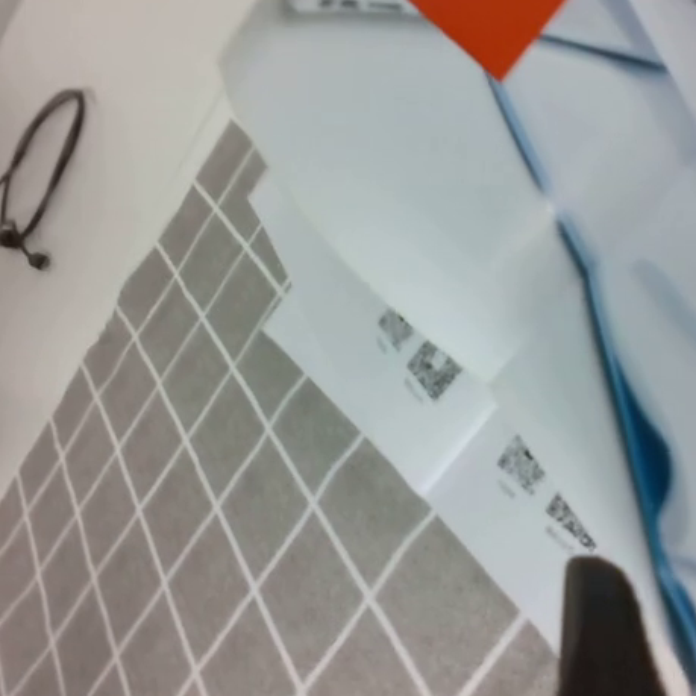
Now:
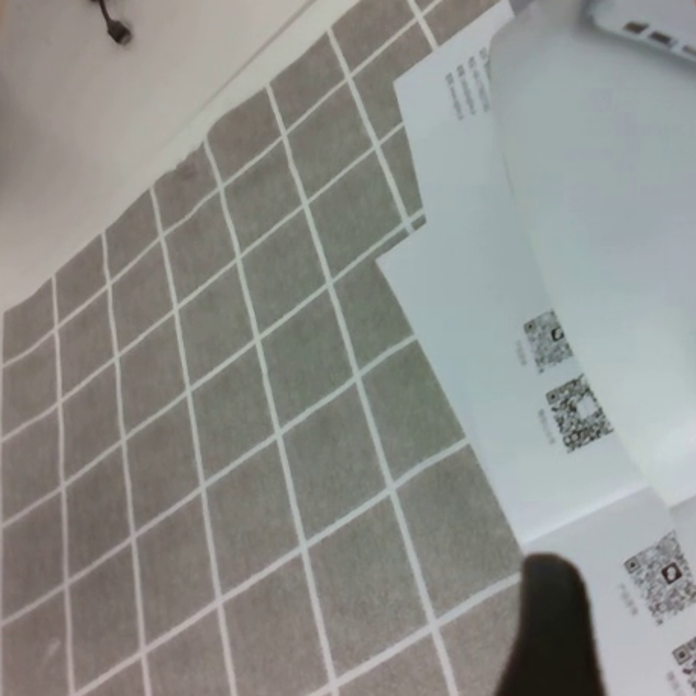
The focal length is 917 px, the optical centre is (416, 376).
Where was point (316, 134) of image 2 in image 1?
[199, 261]
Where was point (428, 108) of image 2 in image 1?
[277, 200]
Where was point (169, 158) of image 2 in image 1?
[92, 336]
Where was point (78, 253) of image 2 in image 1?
[33, 445]
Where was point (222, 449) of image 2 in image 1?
[174, 543]
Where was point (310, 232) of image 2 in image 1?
[210, 336]
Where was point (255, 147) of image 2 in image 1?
[156, 293]
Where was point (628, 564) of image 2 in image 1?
[500, 462]
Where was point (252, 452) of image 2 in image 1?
[199, 533]
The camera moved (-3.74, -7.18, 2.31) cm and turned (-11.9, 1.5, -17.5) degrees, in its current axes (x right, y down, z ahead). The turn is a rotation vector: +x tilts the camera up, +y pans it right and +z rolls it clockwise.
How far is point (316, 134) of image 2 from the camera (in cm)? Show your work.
In image 1: (199, 261)
Lens distortion: small
Without the rotation = (199, 261) rotated by (11.9, -1.5, 17.5) degrees = (238, -8)
Shift in y = -8 - 134 = -142 px
Pixels from centre = -8 - 376 = -384 px
Depth = (focal length * move down - pixels from centre * move ahead) / shift = (917 * (-7.18) - (-384) * 2.31) / (-142) = (-6584.06 - (-887.04)) / (-142) = -5697.02 / (-142) = 40.1 cm
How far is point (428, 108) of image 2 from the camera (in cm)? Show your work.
In image 1: (277, 200)
Lens distortion: small
Without the rotation = (277, 200) rotated by (11.9, -1.5, 17.5) degrees = (336, -48)
Shift in y = -48 - 108 = -156 px
Pixels from centre = -48 - 376 = -424 px
Depth = (focal length * move down - pixels from centre * move ahead) / shift = (917 * (-7.18) - (-424) * 2.31) / (-156) = (-6584.06 - (-979.44)) / (-156) = -5604.62 / (-156) = 35.9 cm
